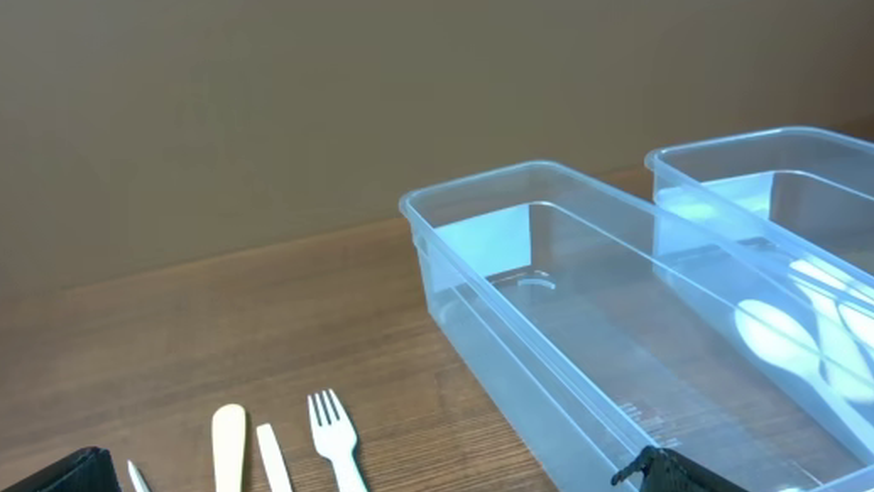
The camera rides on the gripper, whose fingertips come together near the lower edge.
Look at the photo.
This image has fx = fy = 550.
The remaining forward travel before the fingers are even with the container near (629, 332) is 27 cm.
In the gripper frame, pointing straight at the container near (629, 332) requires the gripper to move down.
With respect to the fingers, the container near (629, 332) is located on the right.
